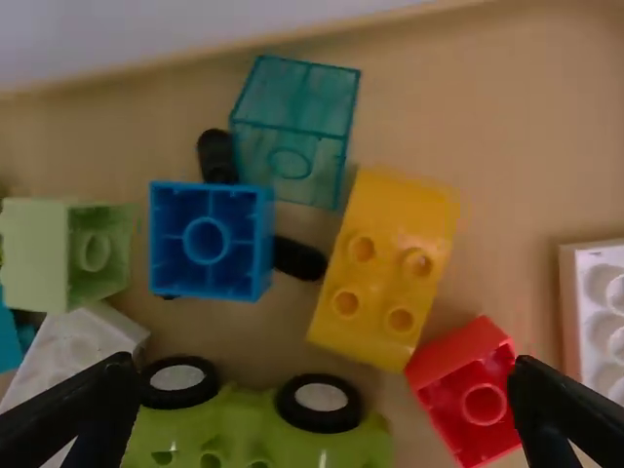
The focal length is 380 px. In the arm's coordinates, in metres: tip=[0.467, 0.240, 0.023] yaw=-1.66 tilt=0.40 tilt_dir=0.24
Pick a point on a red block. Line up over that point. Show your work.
Red block: at (467, 391)
Spot straight below the gripper: (331, 344)
Gap right in the picture ≈ 0.040 m
Gap up in the picture ≈ -0.011 m
Picture right, in the arm's axes = (cos(yaw), sin(yaw)) = (cos(-1.66), sin(-1.66)) = (-0.089, -0.996)
Picture up, in the arm's axes = (-sin(yaw), cos(yaw)) = (0.996, -0.089)
Move = gap right × picture right + gap up × picture up = 0.040 × (-0.089, -0.996) + (-0.011) × (0.996, -0.089) = (-0.015, -0.039) m
Target = tip + move = (0.467, 0.240) + (-0.015, -0.039) = (0.452, 0.201) m
Distance to move = √((-0.015)² + (-0.039)²) = 0.042 m
Lined up before the move (within 0.02 m)? 0.042 ≥ 0.02, so no
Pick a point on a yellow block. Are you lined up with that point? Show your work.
Yellow block: at (387, 268)
Spot straight below the gripper: (331, 344)
Gap right in the picture ≈ 0.017 m
Gap up in the picture ≈ 0.025 m
Picture right, in the arm's axes = (cos(yaw), sin(yaw)) = (cos(-1.66), sin(-1.66)) = (-0.089, -0.996)
Picture up, in the arm's axes = (-sin(yaw), cos(yaw)) = (0.996, -0.089)
Move = gap right × picture right + gap up × picture up = 0.017 × (-0.089, -0.996) + 0.025 × (0.996, -0.089) = (0.023, -0.019) m
Target = tip + move = (0.467, 0.240) + (0.023, -0.019) = (0.490, 0.221) m
Distance to move = √(0.023² + (-0.019)²) = 0.030 m
Lined up (within 0.02 m)? 0.030 ≥ 0.02, so no
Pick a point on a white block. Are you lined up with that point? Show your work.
White block: at (597, 312)
Spot straight below the gripper: (331, 344)
Gap right in the picture ≈ 0.081 m
Gap up in the picture ≈ 0.009 m
Picture right, in the arm's axes = (cos(yaw), sin(yaw)) = (cos(-1.66), sin(-1.66)) = (-0.089, -0.996)
Picture up, in the arm's axes = (-sin(yaw), cos(yaw)) = (0.996, -0.089)
Move = gap right × picture right + gap up × picture up = 0.081 × (-0.089, -0.996) + 0.009 × (0.996, -0.089) = (0.002, -0.081) m
Target = tip + move = (0.467, 0.240) + (0.002, -0.081) = (0.469, 0.159) m
Distance to move = √(0.002² + (-0.081)²) = 0.081 m
Lined up (within 0.02 m)? 0.081 ≥ 0.02, so no
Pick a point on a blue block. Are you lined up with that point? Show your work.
Blue block: at (212, 241)
Spot straight below the gripper: (331, 344)
Gap right in the picture ≈ -0.034 m
Gap up in the picture ≈ 0.032 m
Picture right, in the arm's axes = (cos(yaw), sin(yaw)) = (cos(-1.66), sin(-1.66)) = (-0.089, -0.996)
Picture up, in the arm's axes = (-sin(yaw), cos(yaw)) = (0.996, -0.089)
Move = gap right × picture right + gap up × picture up = -0.034 × (-0.089, -0.996) + 0.032 × (0.996, -0.089) = (0.035, 0.031) m
Target = tip + move = (0.467, 0.240) + (0.035, 0.031) = (0.502, 0.271) m
Distance to move = √(0.035² + 0.031²) = 0.047 m
Lined up (within 0.02 m)? 0.047 ≥ 0.02, so no
